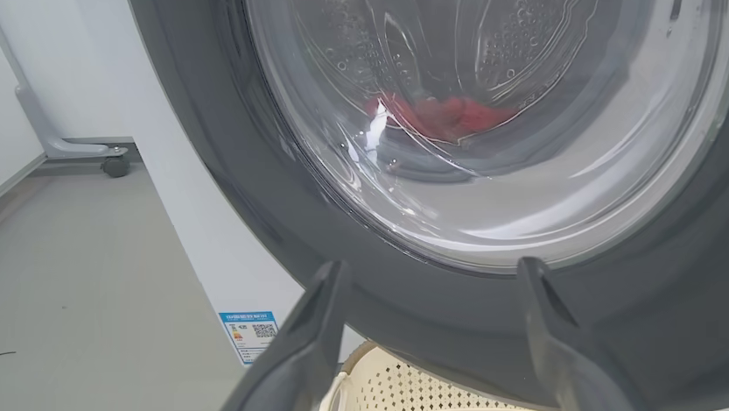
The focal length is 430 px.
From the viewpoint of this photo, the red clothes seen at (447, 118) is 404 millimetres away.
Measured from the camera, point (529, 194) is 401 millimetres away.
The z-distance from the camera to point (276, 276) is 471 millimetres.
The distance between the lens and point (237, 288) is 490 millimetres.
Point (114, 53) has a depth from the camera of 339 millimetres.
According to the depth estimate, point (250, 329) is 534 millimetres from the camera.
